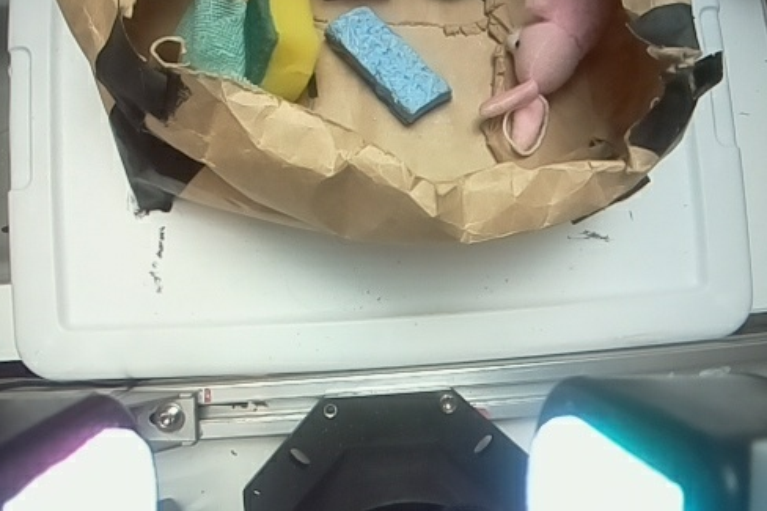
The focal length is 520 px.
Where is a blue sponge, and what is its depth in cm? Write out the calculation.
Position in the image: (389, 65)
Opposite edges: (340, 17), (431, 109)
Apparent size = √((431 − 340)² + (109 − 17)²) = 129 px
True size ≈ 7.0 cm
Depth = focal length × true size ÷ apparent size = 520 × 7.0 ÷ 129 = 28.2 cm
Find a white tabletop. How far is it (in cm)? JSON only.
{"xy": [370, 285], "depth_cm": 29.5}
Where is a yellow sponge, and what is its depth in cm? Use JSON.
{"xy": [285, 35], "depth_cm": 24.9}
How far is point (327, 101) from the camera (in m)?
0.29
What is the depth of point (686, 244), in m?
0.29
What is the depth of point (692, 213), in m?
0.29
